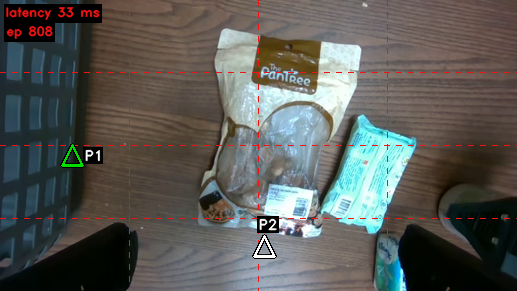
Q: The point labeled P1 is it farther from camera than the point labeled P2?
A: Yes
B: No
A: B
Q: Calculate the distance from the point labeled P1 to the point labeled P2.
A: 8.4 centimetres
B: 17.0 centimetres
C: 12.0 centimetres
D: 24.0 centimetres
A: D
